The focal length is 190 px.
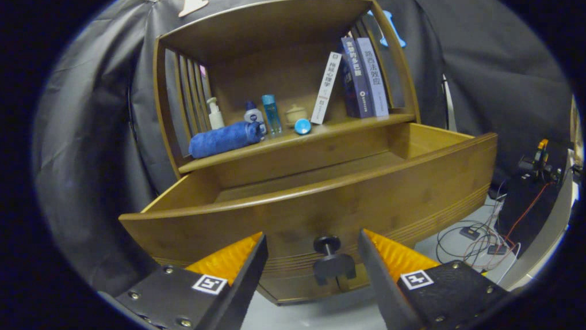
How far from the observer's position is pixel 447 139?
9.10 inches

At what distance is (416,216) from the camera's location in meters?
0.159

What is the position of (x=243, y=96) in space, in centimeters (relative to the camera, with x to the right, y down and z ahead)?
(-18.5, -28.2, 62.9)

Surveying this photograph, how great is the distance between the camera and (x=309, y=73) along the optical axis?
61.4 cm

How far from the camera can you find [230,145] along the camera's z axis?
39.8cm

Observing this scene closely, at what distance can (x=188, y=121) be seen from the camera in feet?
1.405

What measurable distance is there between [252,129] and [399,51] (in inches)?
15.51

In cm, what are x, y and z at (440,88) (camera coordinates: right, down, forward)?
(81.0, -49.4, 72.6)

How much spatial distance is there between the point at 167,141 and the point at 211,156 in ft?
0.359

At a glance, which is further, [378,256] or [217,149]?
[217,149]

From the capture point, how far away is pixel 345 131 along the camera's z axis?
34.2 cm

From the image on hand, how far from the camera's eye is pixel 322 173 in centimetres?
45.0

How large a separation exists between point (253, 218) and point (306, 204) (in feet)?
0.155

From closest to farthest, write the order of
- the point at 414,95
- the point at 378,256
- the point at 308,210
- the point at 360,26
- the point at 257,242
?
the point at 378,256, the point at 257,242, the point at 308,210, the point at 414,95, the point at 360,26

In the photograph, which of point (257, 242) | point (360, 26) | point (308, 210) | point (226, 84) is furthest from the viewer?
point (226, 84)

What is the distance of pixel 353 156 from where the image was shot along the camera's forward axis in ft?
1.600

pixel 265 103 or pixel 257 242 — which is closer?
pixel 257 242

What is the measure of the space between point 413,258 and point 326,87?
0.501m

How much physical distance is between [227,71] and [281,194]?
2.185 ft

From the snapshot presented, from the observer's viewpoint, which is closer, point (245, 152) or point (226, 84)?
point (245, 152)

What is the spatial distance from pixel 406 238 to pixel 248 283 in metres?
0.170

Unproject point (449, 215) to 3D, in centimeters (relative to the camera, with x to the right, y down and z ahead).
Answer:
(18.8, 7.1, 16.2)

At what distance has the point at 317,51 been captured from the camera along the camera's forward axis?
58.8 cm
